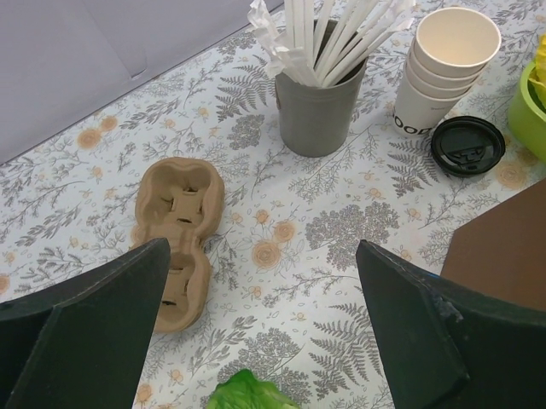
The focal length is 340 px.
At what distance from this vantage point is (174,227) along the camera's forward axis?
411 millimetres

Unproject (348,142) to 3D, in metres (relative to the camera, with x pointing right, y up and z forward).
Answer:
(0.126, 0.099, 0.512)

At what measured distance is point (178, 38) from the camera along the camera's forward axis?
57.7 cm

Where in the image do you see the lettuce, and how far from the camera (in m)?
[247, 395], 0.351 m

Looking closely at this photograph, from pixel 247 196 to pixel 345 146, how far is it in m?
0.168

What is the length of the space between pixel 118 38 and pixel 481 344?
605 mm

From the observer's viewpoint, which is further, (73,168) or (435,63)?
(73,168)

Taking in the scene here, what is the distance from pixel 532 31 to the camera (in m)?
0.551

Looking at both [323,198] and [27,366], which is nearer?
[27,366]

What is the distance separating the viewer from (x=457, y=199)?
468 mm

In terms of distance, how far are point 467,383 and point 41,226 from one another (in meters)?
0.586

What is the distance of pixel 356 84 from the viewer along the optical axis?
1.249ft

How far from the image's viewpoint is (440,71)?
0.364 metres

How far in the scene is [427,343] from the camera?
8.6 cm

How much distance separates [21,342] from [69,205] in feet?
1.724

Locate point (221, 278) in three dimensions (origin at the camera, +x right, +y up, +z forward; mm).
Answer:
(-62, -97, 459)

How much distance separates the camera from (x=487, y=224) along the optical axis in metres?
0.360

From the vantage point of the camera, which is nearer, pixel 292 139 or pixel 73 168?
pixel 292 139
